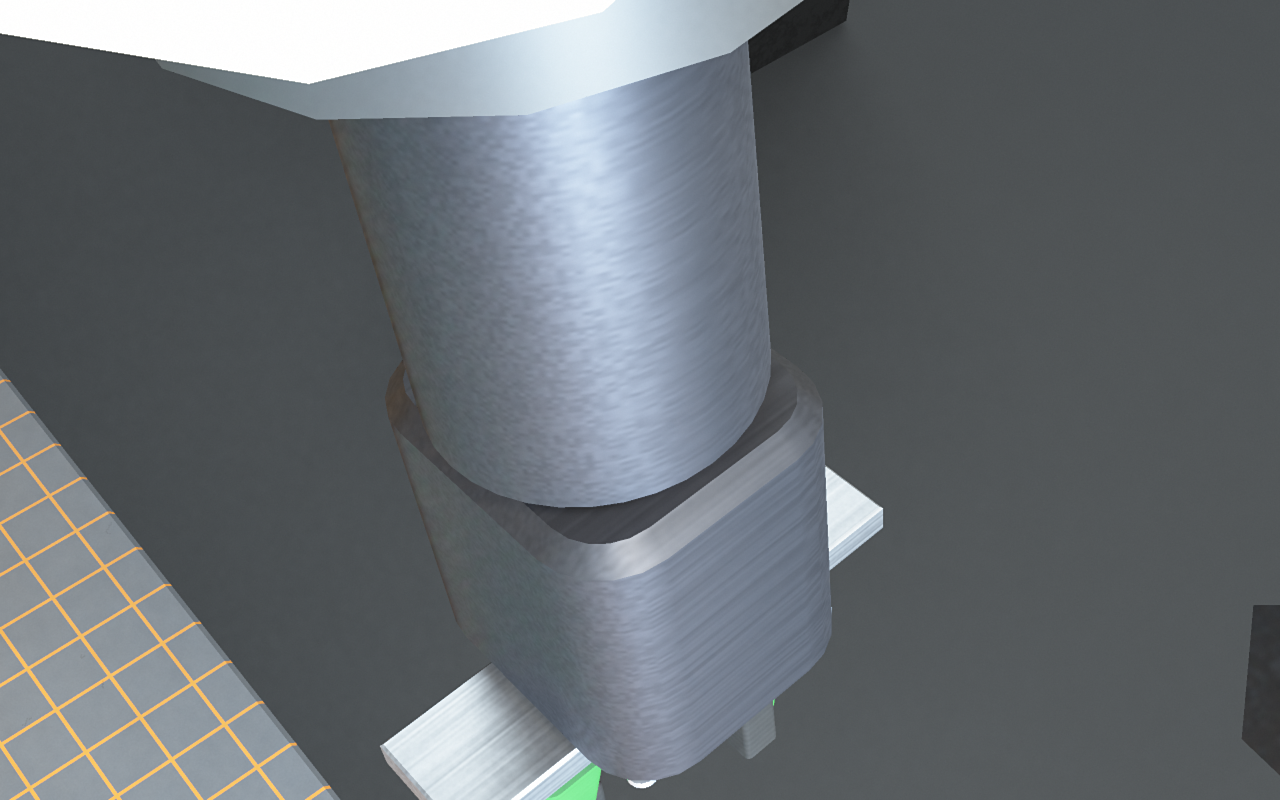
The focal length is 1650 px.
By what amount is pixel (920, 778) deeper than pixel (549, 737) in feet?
That's about 4.3 feet.

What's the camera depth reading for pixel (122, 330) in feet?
I'd estimate 6.1 feet.

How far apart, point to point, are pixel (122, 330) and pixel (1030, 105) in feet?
Roughly 3.8 feet in a straight line.

